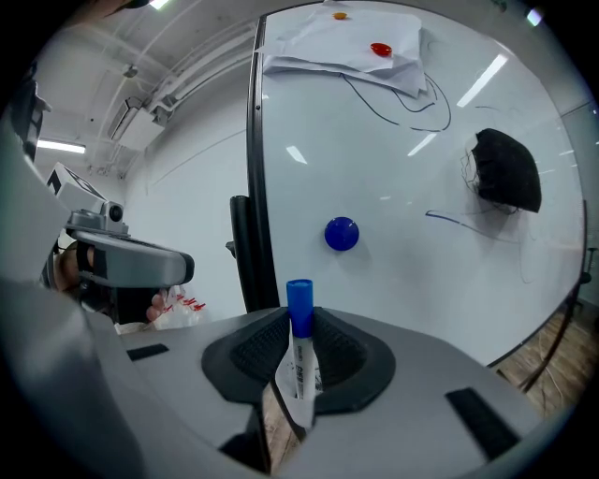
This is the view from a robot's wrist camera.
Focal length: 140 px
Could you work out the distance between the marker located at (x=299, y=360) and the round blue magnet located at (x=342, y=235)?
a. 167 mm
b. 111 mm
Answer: b. 111 mm
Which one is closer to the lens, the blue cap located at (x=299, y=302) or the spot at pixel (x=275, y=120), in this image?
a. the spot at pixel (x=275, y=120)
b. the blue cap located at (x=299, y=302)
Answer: b. the blue cap located at (x=299, y=302)
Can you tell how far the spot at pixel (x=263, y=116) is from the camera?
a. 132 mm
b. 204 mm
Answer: a. 132 mm
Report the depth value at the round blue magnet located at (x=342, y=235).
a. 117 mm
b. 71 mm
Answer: a. 117 mm
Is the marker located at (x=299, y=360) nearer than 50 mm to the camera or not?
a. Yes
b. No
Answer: b. No
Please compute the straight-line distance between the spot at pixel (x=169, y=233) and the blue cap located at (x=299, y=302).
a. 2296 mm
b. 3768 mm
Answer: a. 2296 mm
